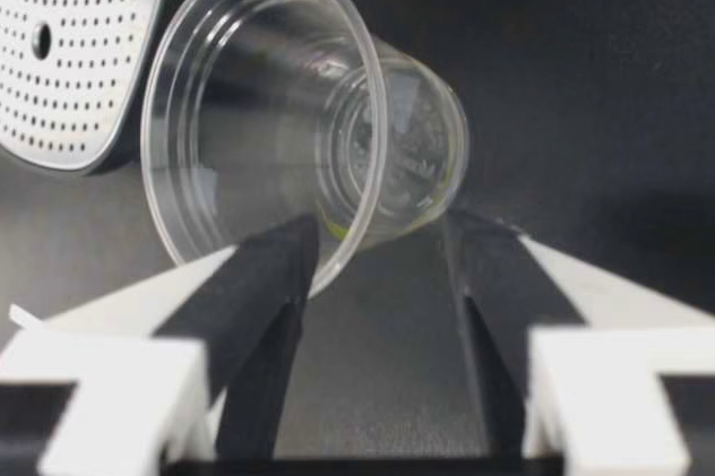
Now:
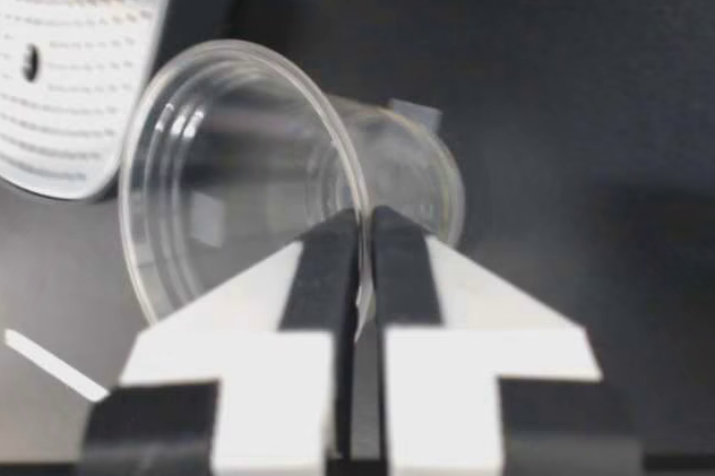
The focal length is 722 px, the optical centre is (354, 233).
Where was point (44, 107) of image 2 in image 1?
[53, 83]
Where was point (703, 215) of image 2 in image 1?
[664, 174]
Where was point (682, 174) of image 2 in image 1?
[645, 135]
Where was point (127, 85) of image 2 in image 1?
[129, 57]
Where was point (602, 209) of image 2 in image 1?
[569, 171]
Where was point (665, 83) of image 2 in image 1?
[631, 47]
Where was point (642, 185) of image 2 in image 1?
[607, 147]
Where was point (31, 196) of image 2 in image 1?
[37, 168]
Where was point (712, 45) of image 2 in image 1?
[675, 10]
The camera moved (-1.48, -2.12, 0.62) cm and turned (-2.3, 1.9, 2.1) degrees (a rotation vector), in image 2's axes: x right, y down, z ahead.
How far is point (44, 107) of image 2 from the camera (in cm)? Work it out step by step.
Same point in image 1: (53, 83)
Lens distortion: small
Corrected for the turn = (53, 83) rotated by (2.3, -1.9, -2.1) degrees = (16, 62)
Disparity in y = 62 − 107 = -45 px
Pixels from centre = 62 − 233 = -171 px
Depth = (focal length × move down − pixels from centre × move ahead) ÷ disparity = (722 × (-2.12) − (-171) × 0.62) ÷ (-45) = (-1530.64 − (-106.02)) ÷ (-45) = -1424.62 ÷ (-45) = 31.7 cm
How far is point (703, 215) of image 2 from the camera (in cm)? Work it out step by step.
Same point in image 1: (664, 174)
Lens distortion: small
Corrected for the turn = (664, 174) rotated by (2.3, -1.9, -2.1) degrees = (634, 135)
Disparity in y = 135 − 215 = -80 px
Pixels from centre = 135 − 233 = -98 px
Depth = (focal length × move down − pixels from centre × move ahead) ÷ disparity = (722 × (-2.12) − (-98) × 0.62) ÷ (-80) = (-1530.64 − (-60.76)) ÷ (-80) = -1469.88 ÷ (-80) = 18.4 cm
